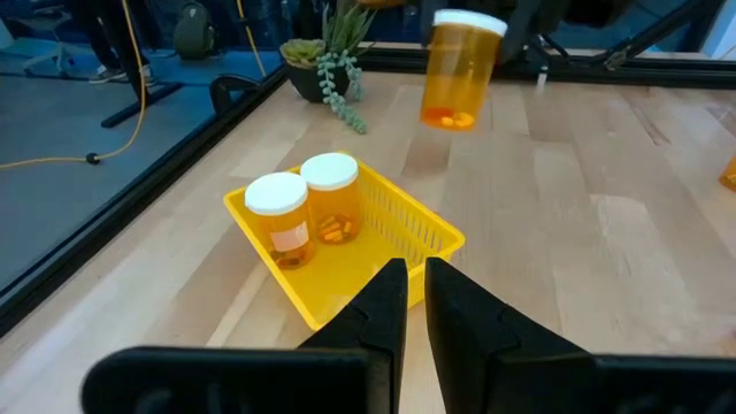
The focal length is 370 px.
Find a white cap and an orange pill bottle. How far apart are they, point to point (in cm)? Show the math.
White cap: at (277, 191), depth ≈ 27.1 cm
Orange pill bottle: at (468, 33), depth ≈ 21.5 cm
Offset across the image ≈ 15.3 cm
Depth offset = 27.1 - 21.5 = 5.6 cm
Total distance = sqrt(offset across the image^2 + depth offset^2) = sqrt(15.3^2 + 5.6^2) = 16.3 cm
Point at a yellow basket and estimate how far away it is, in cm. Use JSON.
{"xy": [405, 231], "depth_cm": 29.2}
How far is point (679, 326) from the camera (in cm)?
25.0
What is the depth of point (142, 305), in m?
0.28
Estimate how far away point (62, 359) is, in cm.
24.4
